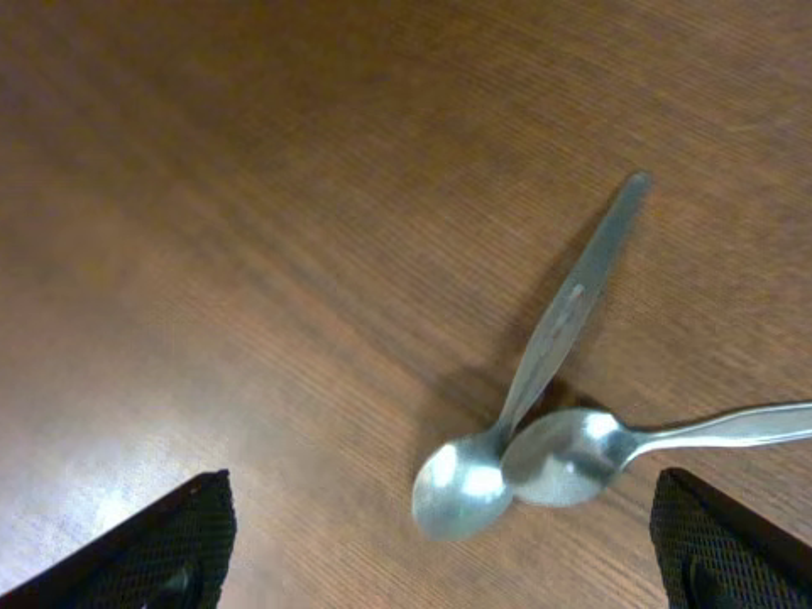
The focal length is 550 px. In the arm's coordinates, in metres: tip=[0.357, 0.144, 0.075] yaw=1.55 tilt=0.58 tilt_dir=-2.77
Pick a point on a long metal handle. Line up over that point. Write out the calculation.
Long metal handle: at (559, 327)
Where the gripper would land: (504, 431)
Offset right in the picture ≈ 0.017 m
Offset up in the picture ≈ 0.033 m
Picture right, in the arm's axes = (cos(yaw), sin(yaw)) = (cos(1.55), sin(1.55)) = (0.021, 1.000)
Picture up, in the arm's axes = (-sin(yaw), cos(yaw)) = (-1.000, 0.021)
Move = offset right × picture right + offset up × picture up = 0.017 × (0.021, 1.000) + 0.033 × (-1.000, 0.021) = (-0.033, 0.018) m
Goal = tip + move = (0.357, 0.144) + (-0.033, 0.018) = (0.324, 0.162) m
Length of the move = √((-0.033)² + 0.018²) = 0.038 m
Lined up before the move (within 0.02 m)? 0.038 ≥ 0.02, so no
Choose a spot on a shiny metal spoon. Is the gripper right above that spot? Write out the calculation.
Shiny metal spoon: at (570, 454)
Where the gripper would land: (504, 431)
Offset right in the picture ≈ 0.021 m
Offset up in the picture ≈ -0.005 m
Picture right, in the arm's axes = (cos(yaw), sin(yaw)) = (cos(1.55), sin(1.55)) = (0.021, 1.000)
Picture up, in the arm's axes = (-sin(yaw), cos(yaw)) = (-1.000, 0.021)
Move = offset right × picture right + offset up × picture up = 0.021 × (0.021, 1.000) + (-0.005) × (-1.000, 0.021) = (0.005, 0.021) m
Goal = tip + move = (0.357, 0.144) + (0.005, 0.021) = (0.362, 0.165) m
Length of the move = √(0.005² + 0.021²) = 0.022 m
Lined up (within 0.02 m)? 0.022 ≥ 0.02, so no
